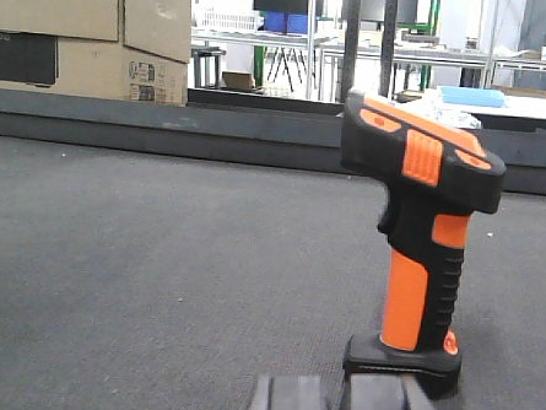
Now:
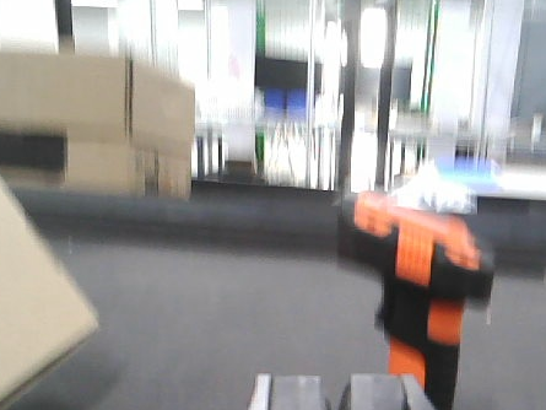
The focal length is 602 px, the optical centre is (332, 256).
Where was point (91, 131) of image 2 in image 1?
[81, 30]
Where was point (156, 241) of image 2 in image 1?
[151, 149]
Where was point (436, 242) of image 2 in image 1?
[446, 140]
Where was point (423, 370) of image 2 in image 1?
[425, 271]
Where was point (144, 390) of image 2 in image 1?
[139, 291]
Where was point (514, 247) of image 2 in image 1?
[520, 163]
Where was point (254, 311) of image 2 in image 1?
[252, 219]
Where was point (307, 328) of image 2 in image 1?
[305, 237]
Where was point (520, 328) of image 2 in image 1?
[522, 243]
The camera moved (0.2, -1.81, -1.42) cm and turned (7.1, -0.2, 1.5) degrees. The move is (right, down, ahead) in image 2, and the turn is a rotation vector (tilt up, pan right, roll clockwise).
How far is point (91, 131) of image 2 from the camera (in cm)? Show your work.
Same point in image 1: (81, 30)
Lens distortion: small
Corrected for the turn = (81, 30) rotated by (-7.1, 0.2, -1.5) degrees = (88, 118)
Parallax in y = 118 - 131 = -13 px
Pixels from centre = 118 - 256 = -138 px
Depth = (focal length · move down - pixels from centre · move ahead) / parallax = (602 · (-1.81) - (-138) · (-1.42)) / (-13) = (-1089.62 - 195.96) / (-13) = -1285.58 / (-13) = 98.9 cm
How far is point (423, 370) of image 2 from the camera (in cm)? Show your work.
Same point in image 1: (425, 271)
Lens distortion: small
Corrected for the turn = (425, 271) rotated by (-7.1, 0.2, -1.5) degrees = (430, 344)
Parallax in y = 344 - 370 = -26 px
Pixels from centre = 344 - 256 = 88 px
Depth = (focal length · move down - pixels from centre · move ahead) / parallax = (602 · (-1.81) - 88 · (-1.42)) / (-26) = (-1089.62 - (-124.96)) / (-26) = -964.66 / (-26) = 37.1 cm
